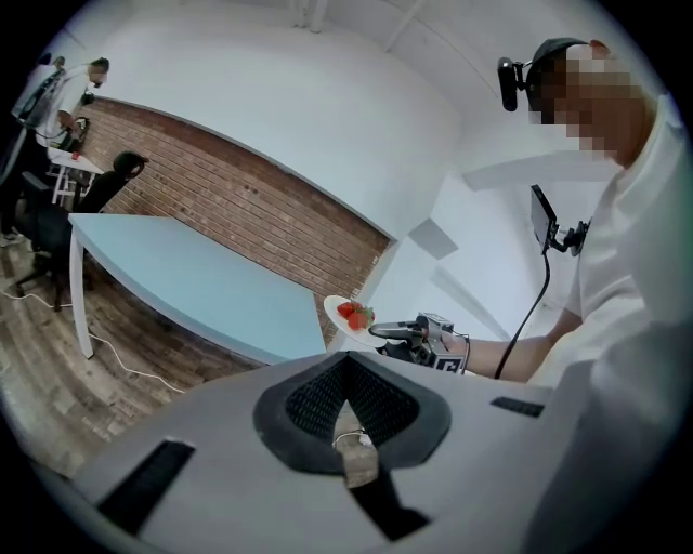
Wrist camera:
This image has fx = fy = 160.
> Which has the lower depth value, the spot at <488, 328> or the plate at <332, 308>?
Pretty sure it's the plate at <332, 308>.
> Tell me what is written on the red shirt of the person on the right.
The shirt is white, not red.
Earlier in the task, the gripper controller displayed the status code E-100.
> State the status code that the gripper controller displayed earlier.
The gripper controller displayed the status code E-100.
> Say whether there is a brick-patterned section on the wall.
Yes, there is.
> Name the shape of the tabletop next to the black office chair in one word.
Rectangular
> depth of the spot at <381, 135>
It's roughly 0.981 metres from the lens.
